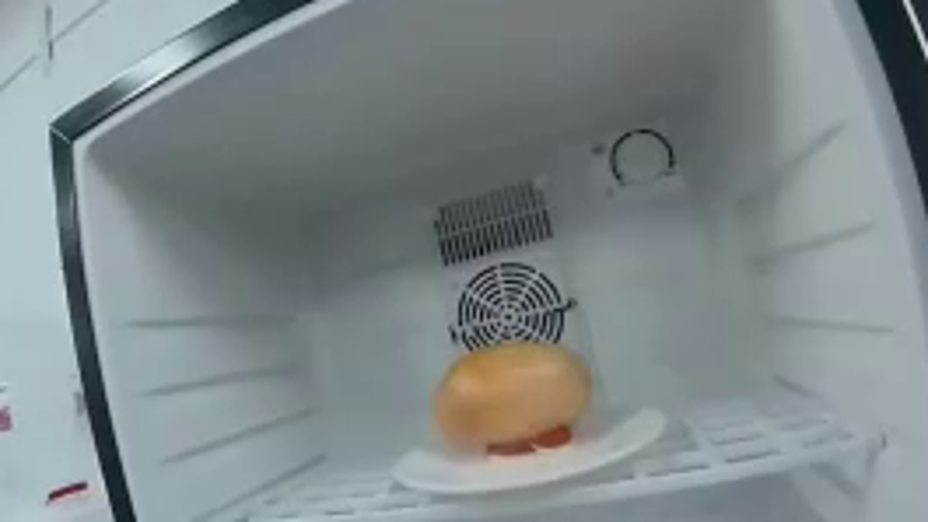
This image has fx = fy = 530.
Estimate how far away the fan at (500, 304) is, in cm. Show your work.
Real size ≈ 8.8 cm
Edges: (456, 304), (572, 304)
Size in pixels = 572 - 456 = 116 px
Depth = focal length * real size / size in pixels = 530 * 8.8 / 116 = 40.2 cm
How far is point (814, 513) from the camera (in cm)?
27.1
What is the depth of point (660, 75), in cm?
30.7
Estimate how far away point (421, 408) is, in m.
0.428
